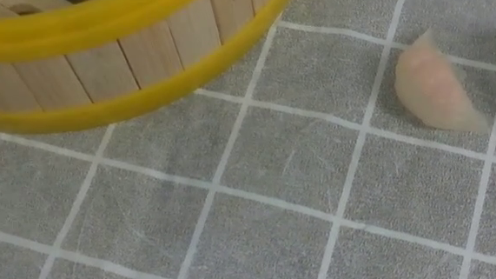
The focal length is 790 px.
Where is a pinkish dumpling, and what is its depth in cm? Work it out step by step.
Position in the image: (433, 97)
Edges: (405, 50), (457, 130)
Size in pixels = sqrt((457 - 405)**2 + (130 - 50)**2) = 95 px
Physical size ~ 3.7 cm
Depth = focal length * physical size / size in pixels = 790 * 3.7 / 95 = 30.8 cm
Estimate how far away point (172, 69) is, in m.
0.301
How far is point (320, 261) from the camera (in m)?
0.288
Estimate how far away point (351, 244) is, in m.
0.290
